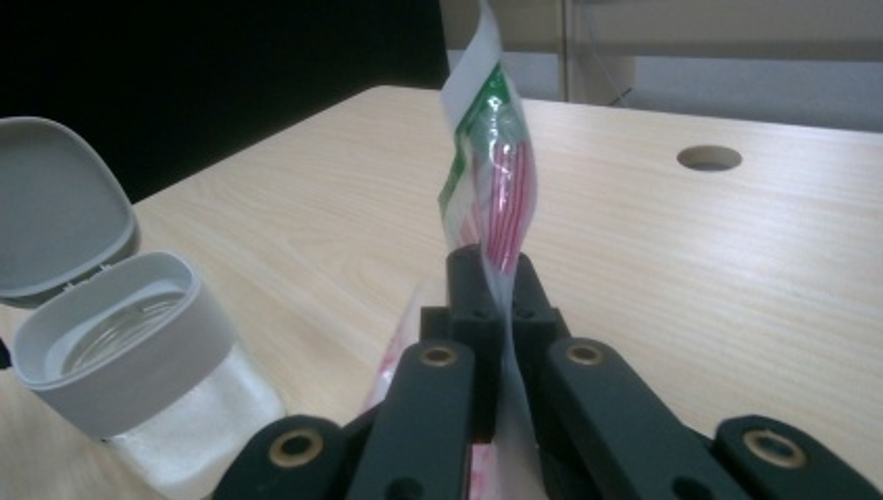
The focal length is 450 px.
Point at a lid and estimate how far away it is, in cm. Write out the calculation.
Position in the image: (69, 226)
Edge pixels: (68, 130), (68, 284)
Apparent size = 284 - 130 = 154 px
True size ≈ 7.5 cm
Distance from the camera = focal length · true size / apparent size = 450 · 7.5 / 154 = 21.9 cm
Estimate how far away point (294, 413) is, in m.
0.263
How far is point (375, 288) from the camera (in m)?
0.339
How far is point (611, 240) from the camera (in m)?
0.330
